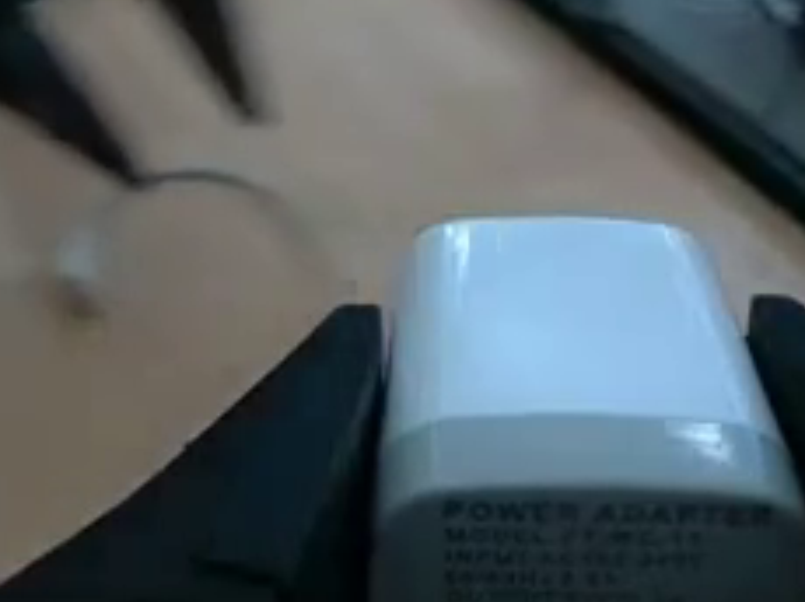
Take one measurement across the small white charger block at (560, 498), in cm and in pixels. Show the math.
Actual size ≈ 2.9 cm
Opposite edges: (376, 498), (799, 498)
Apparent size = 799 - 376 = 423 px
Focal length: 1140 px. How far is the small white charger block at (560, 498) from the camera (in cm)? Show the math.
Depth = focal length * actual size / apparent size = 1140 * 2.9 / 423 = 7.8 cm
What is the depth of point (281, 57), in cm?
57.1
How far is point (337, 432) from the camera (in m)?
0.079
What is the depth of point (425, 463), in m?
0.077
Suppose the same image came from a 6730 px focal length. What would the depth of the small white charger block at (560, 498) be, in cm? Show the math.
Depth = focal length * actual size / apparent size = 6730 * 2.9 / 423 = 46.1 cm
